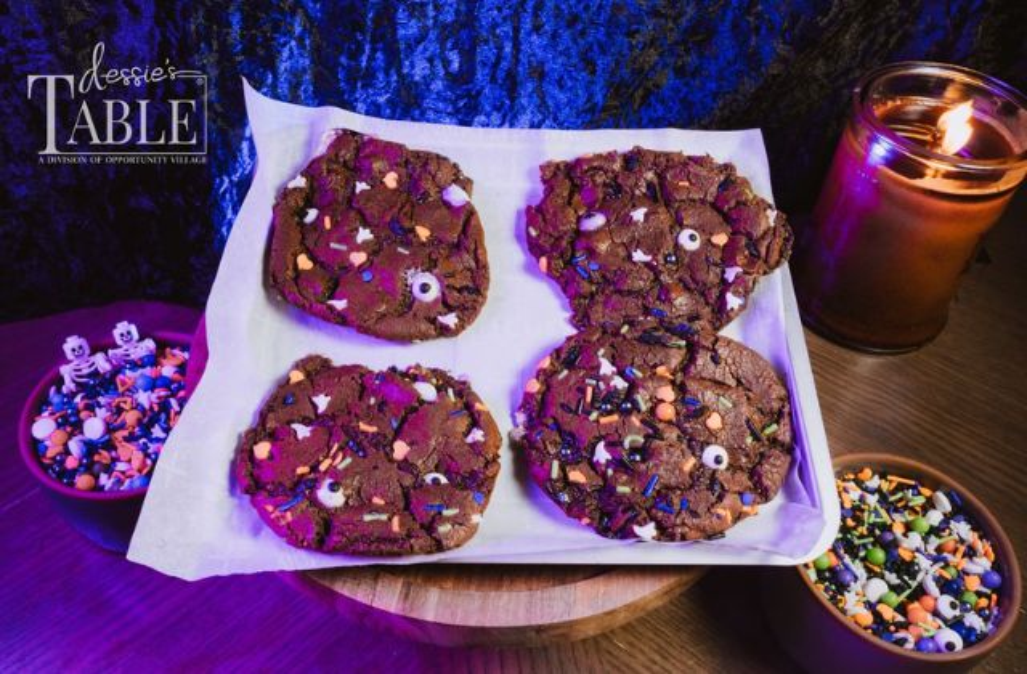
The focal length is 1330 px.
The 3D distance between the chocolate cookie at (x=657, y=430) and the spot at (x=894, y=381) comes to 0.13 metres.
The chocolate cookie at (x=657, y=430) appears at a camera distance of 0.54 metres.
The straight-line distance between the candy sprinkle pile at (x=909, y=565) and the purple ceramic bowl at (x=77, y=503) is 0.36 metres.
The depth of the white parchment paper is 0.57 metres.
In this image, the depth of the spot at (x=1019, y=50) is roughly 0.64 metres.
